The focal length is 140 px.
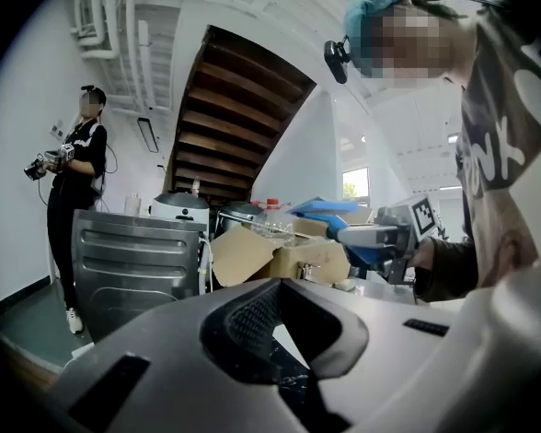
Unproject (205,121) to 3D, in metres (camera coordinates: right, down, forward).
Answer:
(-0.768, -1.103, 1.345)

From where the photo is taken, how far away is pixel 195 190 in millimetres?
1296

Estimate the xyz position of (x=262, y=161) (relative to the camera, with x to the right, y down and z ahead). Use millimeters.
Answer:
(-123, -829, 2008)

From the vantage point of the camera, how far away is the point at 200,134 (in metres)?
1.52

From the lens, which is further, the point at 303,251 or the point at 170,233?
the point at 303,251

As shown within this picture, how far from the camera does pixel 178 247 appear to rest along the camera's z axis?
17.44 inches

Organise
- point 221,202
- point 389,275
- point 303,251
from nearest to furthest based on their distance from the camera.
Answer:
point 389,275, point 303,251, point 221,202

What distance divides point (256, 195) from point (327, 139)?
141.2 centimetres

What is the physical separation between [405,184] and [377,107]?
312.2 cm

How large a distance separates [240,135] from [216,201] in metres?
1.24

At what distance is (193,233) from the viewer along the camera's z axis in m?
0.47

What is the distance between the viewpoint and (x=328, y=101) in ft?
3.84

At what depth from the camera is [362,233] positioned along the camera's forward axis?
0.627 feet

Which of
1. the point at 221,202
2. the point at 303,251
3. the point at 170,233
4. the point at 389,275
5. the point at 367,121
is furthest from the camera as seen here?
the point at 221,202

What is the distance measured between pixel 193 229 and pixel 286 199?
1291 millimetres

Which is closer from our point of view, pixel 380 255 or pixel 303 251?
pixel 380 255

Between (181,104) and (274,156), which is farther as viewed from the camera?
(274,156)

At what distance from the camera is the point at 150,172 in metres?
3.10

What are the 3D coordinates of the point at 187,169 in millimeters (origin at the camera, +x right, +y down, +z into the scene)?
(-1251, -700, 1850)

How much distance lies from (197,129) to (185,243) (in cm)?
162.5

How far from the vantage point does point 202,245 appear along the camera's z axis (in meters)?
0.55

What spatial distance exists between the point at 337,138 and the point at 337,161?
25.6 centimetres

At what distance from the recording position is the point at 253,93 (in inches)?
47.05
